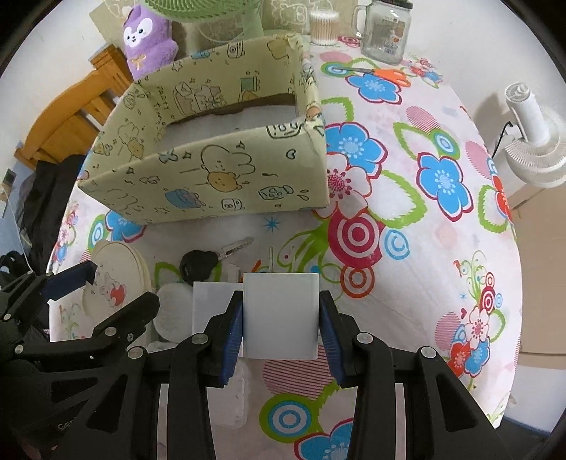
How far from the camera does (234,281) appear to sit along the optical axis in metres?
0.184

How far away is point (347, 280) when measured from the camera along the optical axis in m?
0.173

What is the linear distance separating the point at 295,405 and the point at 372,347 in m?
0.129

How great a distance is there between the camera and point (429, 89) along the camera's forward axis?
0.760 feet

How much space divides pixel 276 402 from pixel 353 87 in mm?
380

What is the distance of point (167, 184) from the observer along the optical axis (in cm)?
13.0

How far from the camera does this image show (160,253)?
0.656 ft

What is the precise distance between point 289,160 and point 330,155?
0.111 metres

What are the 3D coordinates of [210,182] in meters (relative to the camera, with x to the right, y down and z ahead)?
(-0.046, -0.039, 0.133)

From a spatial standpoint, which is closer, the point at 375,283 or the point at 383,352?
the point at 383,352

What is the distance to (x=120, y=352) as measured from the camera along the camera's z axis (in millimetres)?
76

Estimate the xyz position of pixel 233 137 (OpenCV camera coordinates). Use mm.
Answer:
(-25, -54, 101)

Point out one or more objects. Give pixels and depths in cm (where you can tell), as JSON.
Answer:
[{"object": "glass jar mug", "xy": [385, 34]}, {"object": "black-headed key", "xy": [201, 264], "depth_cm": 18.8}, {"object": "plain white rectangular block", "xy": [281, 314], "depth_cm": 10.4}, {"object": "flowered tablecloth", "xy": [424, 247], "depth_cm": 17.0}, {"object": "white fan", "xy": [533, 141]}]

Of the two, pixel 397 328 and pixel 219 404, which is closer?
pixel 219 404

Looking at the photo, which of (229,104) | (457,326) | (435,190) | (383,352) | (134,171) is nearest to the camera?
(383,352)

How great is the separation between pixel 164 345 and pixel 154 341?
0.014 meters

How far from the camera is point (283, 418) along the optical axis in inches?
5.68

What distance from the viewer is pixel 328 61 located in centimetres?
26.5
